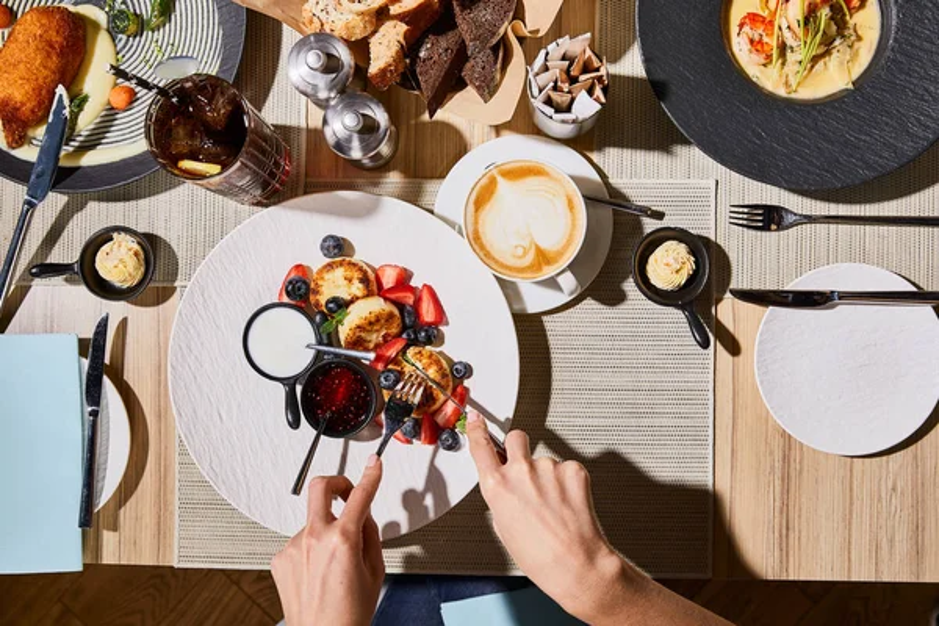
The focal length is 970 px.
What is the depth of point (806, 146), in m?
0.763
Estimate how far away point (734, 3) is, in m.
0.781
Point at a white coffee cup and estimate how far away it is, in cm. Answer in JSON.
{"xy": [526, 223], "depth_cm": 76.7}
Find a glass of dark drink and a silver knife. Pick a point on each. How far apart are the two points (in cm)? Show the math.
Glass of dark drink: at (216, 140), depth ≈ 75.9 cm
Silver knife: at (93, 417), depth ≈ 81.0 cm
Difference across the image ≈ 25.0 cm
Depth difference = 81.0 - 75.9 = 5.1 cm
Total distance = √(difference across the image² + depth difference²) = √(25.0² + 5.1²) = 25.5 cm
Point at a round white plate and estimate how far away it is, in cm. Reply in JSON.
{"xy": [254, 404], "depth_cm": 79.6}
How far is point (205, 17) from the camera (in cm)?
80.9
